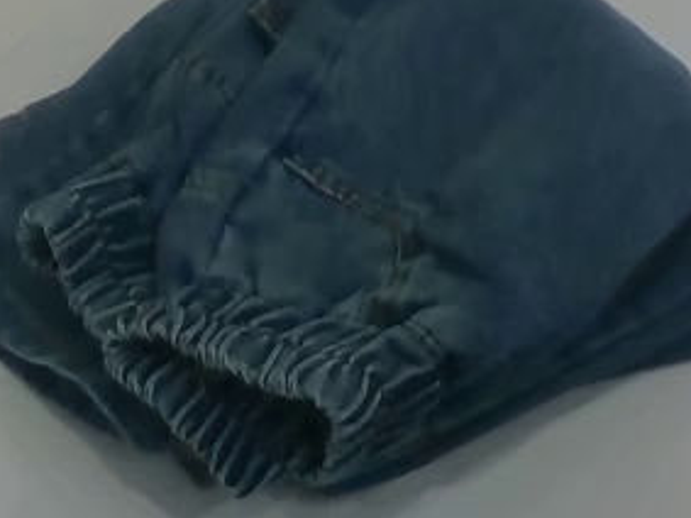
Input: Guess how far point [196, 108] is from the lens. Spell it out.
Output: twenty-one inches
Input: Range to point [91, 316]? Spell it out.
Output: nineteen inches
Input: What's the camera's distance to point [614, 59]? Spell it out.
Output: twenty-one inches
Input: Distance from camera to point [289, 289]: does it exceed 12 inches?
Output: yes
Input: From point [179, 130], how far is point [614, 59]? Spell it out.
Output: six inches
